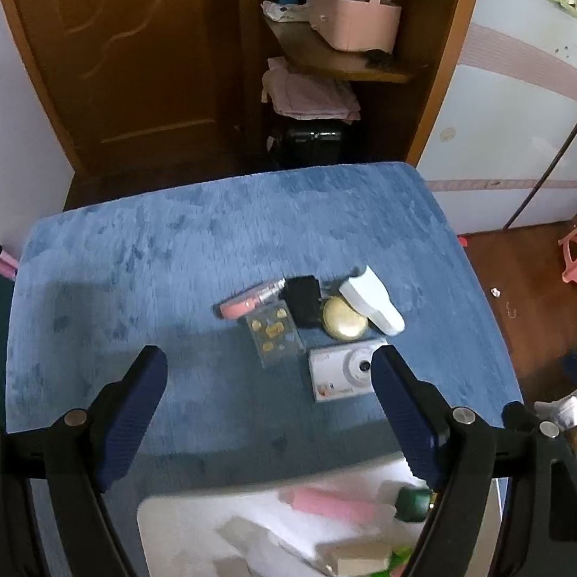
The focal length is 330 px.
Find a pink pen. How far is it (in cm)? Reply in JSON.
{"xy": [249, 301], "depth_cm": 33.4}
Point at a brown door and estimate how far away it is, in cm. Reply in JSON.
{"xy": [138, 33], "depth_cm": 87.6}
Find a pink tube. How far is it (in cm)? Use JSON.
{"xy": [329, 502], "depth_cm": 24.7}
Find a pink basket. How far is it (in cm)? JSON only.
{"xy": [352, 14], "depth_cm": 56.0}
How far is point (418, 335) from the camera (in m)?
0.35
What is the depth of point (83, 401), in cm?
30.9
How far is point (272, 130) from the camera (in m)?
1.13
